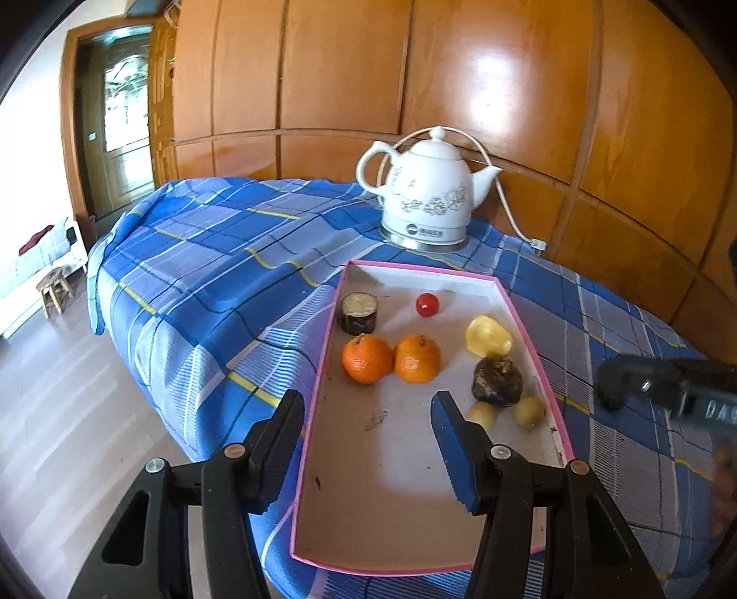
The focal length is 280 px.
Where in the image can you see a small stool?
[48, 288]

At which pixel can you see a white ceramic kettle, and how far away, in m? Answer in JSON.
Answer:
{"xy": [429, 194], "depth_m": 0.378}

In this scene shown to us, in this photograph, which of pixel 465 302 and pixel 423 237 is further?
pixel 423 237

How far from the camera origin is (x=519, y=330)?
25.8cm

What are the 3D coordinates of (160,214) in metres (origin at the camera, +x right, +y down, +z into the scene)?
(-0.527, -0.273, 0.546)

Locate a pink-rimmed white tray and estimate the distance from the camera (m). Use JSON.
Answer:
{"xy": [328, 350], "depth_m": 0.227}

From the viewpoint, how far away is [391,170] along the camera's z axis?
16.23 inches

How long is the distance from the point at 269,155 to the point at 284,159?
66mm

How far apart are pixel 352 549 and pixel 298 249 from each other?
371 mm

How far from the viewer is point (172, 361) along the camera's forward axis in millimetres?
229

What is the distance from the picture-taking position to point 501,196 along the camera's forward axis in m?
0.42

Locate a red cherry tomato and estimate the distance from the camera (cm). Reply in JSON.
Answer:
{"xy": [427, 304], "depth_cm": 28.9}

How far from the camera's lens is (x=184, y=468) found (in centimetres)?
6.6

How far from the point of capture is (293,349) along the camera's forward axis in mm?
236

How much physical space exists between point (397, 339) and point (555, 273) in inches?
15.02

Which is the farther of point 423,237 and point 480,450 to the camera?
point 423,237

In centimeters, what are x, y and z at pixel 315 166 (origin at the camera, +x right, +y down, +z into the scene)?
(-14.0, -42.4, 68.5)

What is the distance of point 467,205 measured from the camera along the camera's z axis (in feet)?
1.30

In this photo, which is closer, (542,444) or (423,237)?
(542,444)

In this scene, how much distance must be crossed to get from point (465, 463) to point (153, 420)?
1.06 metres

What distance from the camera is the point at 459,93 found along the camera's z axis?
1.344 feet

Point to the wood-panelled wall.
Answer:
[507,83]

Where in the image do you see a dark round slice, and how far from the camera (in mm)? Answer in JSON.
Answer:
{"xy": [358, 314], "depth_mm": 259}
